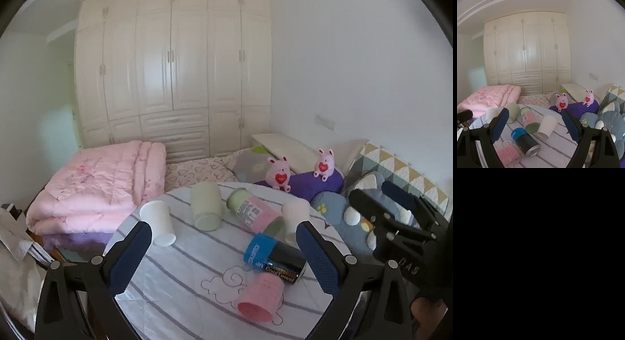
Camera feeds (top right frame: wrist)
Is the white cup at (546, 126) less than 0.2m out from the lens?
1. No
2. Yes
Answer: 1
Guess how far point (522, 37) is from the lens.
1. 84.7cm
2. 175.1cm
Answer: 2
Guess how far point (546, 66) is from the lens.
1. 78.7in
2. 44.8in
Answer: 1
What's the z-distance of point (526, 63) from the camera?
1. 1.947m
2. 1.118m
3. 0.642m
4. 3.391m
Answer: 1
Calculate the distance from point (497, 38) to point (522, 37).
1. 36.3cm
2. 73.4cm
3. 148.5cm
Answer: 2
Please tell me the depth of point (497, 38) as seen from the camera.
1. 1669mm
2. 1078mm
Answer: 1
